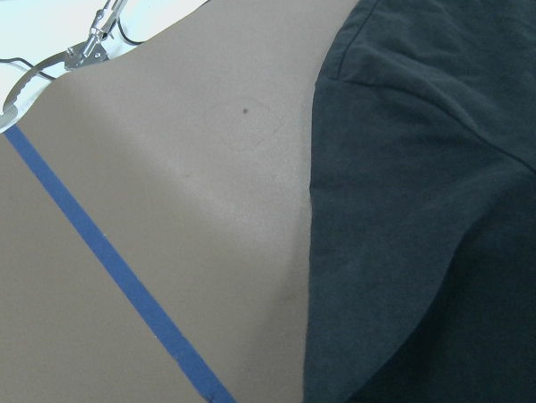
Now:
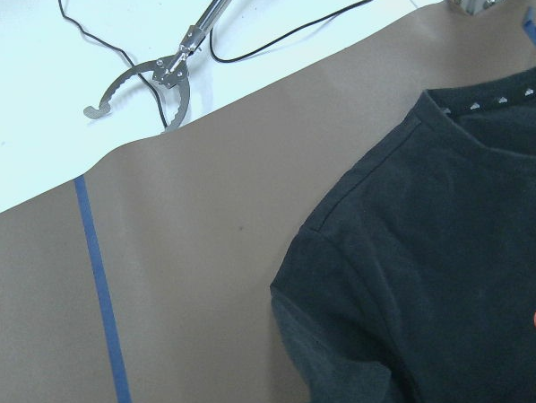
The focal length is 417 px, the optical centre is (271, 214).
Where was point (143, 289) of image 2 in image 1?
[146, 202]
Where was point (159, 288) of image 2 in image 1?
[167, 194]
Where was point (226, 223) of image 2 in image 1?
[226, 110]
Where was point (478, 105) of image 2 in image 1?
out of view
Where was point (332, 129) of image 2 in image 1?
[304, 9]
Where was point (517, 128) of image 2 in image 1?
out of view
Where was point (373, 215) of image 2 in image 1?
[388, 50]
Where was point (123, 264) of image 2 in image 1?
[106, 187]
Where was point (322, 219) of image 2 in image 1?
[337, 68]
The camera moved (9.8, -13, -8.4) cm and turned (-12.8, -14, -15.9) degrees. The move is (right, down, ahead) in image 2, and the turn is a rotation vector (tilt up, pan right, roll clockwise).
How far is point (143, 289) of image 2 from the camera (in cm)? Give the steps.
In image 1: (146, 202)
Lens distortion: small
Corrected for the turn = (146, 202) rotated by (12.8, 14, 15.9) degrees = (269, 89)
Disparity in y = 89 - 289 = -200 px
Pixels from centre = 89 - 214 = -125 px
Depth = (focal length * move down - pixels from centre * move ahead) / disparity = (417 * (-13) - (-125) * (-8.4)) / (-200) = (-5421 - 1050) / (-200) = -6471 / (-200) = 32.4 cm
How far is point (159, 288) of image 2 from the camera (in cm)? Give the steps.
In image 1: (167, 194)
Lens distortion: small
Corrected for the turn = (167, 194) rotated by (12.8, 14, 15.9) degrees = (291, 86)
Disparity in y = 86 - 288 = -202 px
Pixels from centre = 86 - 214 = -128 px
Depth = (focal length * move down - pixels from centre * move ahead) / disparity = (417 * (-13) - (-128) * (-8.4)) / (-202) = (-5421 - 1075.2) / (-202) = -6496.2 / (-202) = 32.2 cm
